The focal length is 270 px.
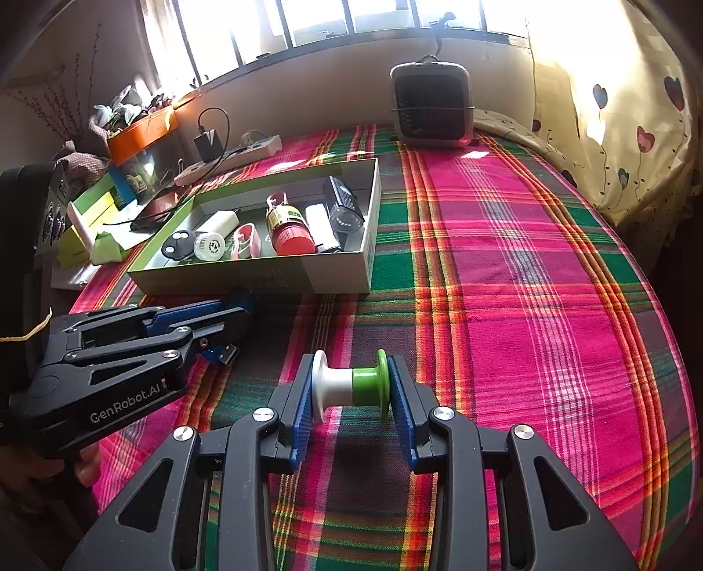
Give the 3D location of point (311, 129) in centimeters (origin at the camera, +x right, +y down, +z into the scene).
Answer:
(-8.8, -38.0, 53.4)

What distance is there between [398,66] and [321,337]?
375mm

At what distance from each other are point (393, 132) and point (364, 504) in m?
0.504

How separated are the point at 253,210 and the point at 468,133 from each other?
12.02 inches

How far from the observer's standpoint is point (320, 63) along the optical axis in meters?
0.418

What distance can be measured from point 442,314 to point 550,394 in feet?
0.264

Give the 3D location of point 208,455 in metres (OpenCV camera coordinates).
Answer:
(-0.041, 0.047, 0.060)

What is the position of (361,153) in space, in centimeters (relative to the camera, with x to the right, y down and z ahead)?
(1.7, -20.2, 34.9)

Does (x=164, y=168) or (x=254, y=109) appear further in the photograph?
(x=164, y=168)

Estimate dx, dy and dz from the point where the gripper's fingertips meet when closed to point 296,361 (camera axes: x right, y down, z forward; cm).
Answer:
(-3.2, 0.2, 2.3)

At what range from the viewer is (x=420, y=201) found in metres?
0.240

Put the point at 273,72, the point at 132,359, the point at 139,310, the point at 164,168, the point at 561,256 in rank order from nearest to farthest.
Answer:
the point at 132,359
the point at 139,310
the point at 561,256
the point at 273,72
the point at 164,168

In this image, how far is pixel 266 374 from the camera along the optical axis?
14.9 cm

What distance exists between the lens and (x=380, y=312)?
16.4 cm

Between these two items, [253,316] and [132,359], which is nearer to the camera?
[132,359]

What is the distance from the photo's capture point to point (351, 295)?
0.579ft

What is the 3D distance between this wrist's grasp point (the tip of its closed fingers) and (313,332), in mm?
43

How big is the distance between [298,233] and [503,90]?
1.812 feet

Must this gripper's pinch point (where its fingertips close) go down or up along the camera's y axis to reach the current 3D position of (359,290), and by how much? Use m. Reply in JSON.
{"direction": "up", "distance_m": 0.039}

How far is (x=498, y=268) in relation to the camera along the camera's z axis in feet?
0.551

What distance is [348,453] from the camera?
0.367 ft

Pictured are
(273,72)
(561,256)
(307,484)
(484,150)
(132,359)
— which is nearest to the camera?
(132,359)

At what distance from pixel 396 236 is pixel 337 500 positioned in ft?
0.607

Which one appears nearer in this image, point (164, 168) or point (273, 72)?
point (273, 72)

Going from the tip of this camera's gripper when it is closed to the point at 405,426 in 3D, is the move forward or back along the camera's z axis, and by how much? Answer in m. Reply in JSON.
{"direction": "back", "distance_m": 0.053}

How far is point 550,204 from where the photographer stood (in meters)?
0.209

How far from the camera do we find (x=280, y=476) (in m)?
0.107
